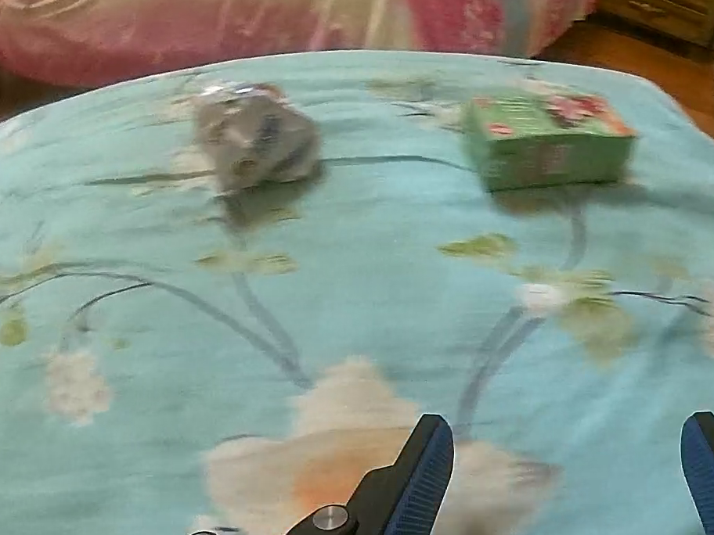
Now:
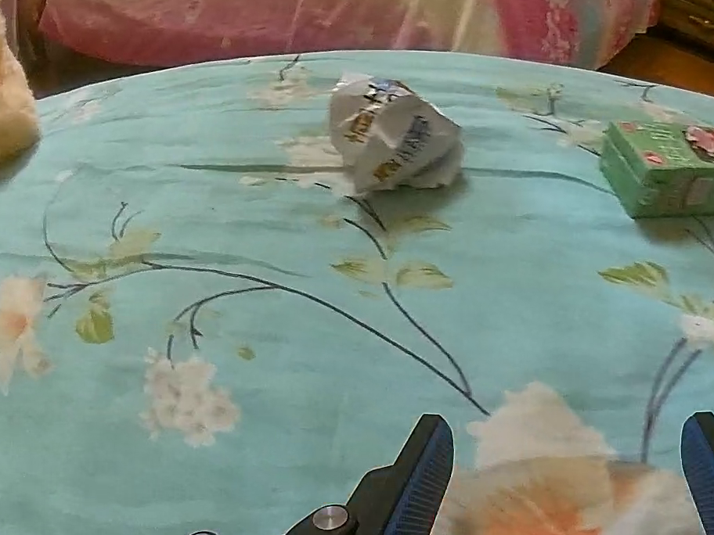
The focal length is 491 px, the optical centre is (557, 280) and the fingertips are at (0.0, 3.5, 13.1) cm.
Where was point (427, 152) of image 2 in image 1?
[282, 147]
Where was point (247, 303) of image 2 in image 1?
[126, 300]
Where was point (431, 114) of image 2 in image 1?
[283, 112]
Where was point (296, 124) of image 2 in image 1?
[183, 135]
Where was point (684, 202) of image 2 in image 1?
[541, 172]
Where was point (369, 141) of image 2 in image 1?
[227, 143]
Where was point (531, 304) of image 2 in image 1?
[366, 282]
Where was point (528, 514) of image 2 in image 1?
[331, 484]
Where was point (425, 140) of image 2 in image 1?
[277, 137]
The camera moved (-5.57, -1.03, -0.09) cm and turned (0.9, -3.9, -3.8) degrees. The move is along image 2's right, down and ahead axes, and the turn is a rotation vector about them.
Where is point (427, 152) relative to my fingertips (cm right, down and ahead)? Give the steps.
In image 1: (282, 147)
Lens distortion: too large to triangulate
Depth by eye ≈ 23.0 cm
Right of the camera ≈ -6.4 cm
Down from the camera ≈ -6.3 cm
From the fingertips = (right, down, depth) − fingertips = (-6.4, -6.3, 23.0) − (0.0, 3.5, 13.1) = (-6.4, -9.8, 9.9) cm
Between the fingers? no
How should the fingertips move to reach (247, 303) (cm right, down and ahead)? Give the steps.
In image 1: (126, 300)
Lens distortion: too large to triangulate
Depth by eye ≈ 16.0 cm
Right of the camera ≈ -11.9 cm
Down from the camera ≈ 0.9 cm
From the fingertips = (right, down, depth) − fingertips = (-11.9, 0.9, 16.0) − (0.0, 3.5, 13.1) = (-11.9, -2.6, 2.9) cm
Between the fingers? no
